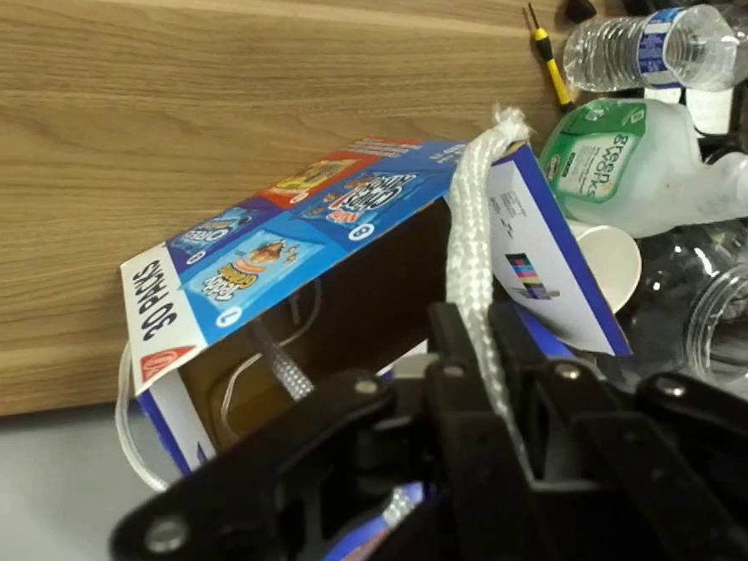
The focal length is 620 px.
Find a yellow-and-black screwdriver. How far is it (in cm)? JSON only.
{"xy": [542, 40], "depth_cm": 55.1}
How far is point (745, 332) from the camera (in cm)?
63.8
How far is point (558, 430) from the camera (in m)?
0.116
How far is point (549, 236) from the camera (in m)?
0.349
